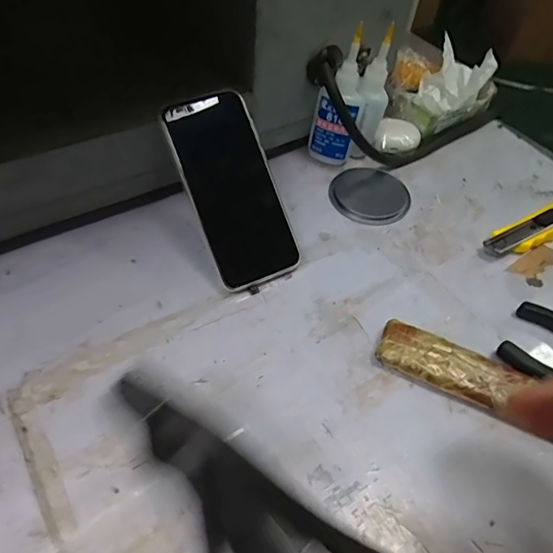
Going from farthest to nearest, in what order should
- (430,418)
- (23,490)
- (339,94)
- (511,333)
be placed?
(339,94) > (511,333) > (430,418) > (23,490)

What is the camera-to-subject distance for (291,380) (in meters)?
0.35

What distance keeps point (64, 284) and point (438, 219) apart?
1.167 ft

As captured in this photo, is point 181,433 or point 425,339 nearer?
point 181,433

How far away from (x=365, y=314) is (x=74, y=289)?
0.24 m

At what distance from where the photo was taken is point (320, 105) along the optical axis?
47.2 centimetres

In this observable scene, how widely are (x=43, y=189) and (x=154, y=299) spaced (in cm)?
12.6

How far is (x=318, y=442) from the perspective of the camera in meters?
0.32

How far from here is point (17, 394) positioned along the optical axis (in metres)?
0.33

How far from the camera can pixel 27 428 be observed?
1.038ft

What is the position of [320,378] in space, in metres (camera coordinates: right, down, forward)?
(0.033, 0.077, 0.352)

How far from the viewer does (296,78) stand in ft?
1.46

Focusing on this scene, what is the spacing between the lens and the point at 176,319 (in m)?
0.38

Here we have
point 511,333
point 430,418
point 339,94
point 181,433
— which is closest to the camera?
point 181,433

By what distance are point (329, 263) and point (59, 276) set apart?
23.3 centimetres

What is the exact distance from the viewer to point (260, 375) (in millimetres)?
350

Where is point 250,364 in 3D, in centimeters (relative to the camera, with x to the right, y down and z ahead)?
(-2.0, 6.7, 35.6)

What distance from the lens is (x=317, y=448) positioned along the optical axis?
319mm

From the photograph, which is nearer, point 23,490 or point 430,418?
point 23,490

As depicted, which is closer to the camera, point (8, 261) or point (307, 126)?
point (8, 261)

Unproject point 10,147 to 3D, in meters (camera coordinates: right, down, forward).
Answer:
(-0.259, -0.125, 0.453)

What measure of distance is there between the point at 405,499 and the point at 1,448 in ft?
0.87

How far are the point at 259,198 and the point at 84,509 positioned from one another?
26.3cm
